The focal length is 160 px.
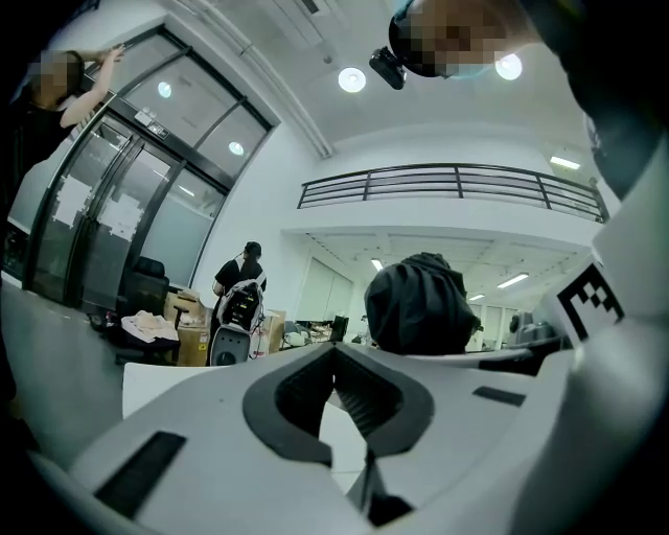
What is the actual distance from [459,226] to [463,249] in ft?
3.823

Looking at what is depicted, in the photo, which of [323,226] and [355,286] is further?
[355,286]

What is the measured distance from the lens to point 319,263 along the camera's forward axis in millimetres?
4576

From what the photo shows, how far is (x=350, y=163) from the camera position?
3129 mm

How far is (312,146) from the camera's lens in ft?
11.255

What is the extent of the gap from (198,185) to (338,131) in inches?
126.25

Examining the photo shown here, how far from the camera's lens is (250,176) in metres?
2.379

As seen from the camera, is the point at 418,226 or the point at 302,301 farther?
the point at 302,301

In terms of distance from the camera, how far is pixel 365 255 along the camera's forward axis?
4114 mm

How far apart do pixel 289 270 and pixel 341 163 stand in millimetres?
2737

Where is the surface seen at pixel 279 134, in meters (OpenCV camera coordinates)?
(-1.169, -2.829, 2.683)

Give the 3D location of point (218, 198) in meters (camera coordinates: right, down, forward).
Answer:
(-2.002, -1.193, 2.255)

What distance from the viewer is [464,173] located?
1852mm

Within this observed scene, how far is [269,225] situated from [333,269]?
2822mm

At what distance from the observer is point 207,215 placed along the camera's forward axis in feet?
7.014

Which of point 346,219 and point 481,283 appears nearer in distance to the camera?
point 346,219

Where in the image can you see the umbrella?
[420,304]

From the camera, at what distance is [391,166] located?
2.476 meters
